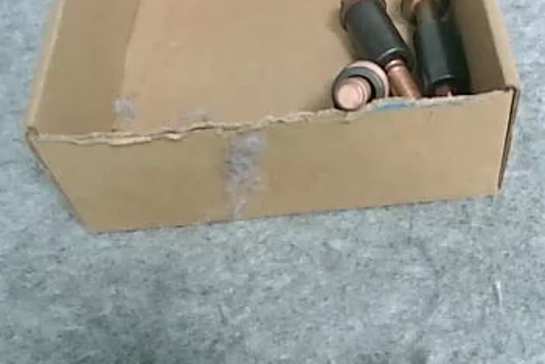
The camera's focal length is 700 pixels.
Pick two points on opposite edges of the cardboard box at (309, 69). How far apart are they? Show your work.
Real size ~ 15.0 cm
Opposite edges: (39, 69), (514, 69)
Size in pixels = 514 - 39 = 475 px
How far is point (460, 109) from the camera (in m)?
0.21
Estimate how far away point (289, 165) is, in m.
0.23
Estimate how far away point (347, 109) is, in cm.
21.0
